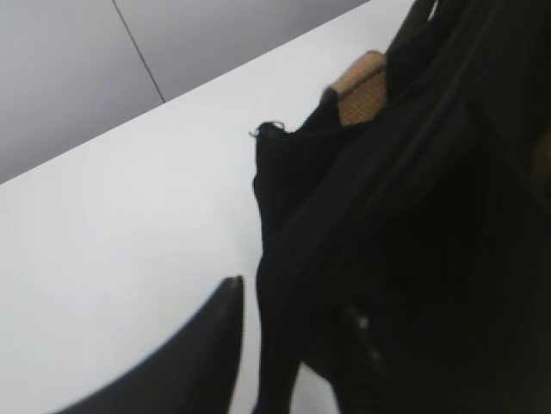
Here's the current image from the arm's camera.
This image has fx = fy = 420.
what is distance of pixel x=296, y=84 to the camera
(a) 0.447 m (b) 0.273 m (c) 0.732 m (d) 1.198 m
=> (a) 0.447 m
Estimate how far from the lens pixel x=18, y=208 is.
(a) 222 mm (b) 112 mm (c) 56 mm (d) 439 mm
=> (d) 439 mm
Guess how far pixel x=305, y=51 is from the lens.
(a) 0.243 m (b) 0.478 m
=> (b) 0.478 m
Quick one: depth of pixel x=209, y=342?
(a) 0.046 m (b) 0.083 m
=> (b) 0.083 m
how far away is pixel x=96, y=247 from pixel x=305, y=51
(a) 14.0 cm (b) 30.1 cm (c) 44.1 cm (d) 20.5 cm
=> (b) 30.1 cm
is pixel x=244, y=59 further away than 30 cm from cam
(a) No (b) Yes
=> (b) Yes
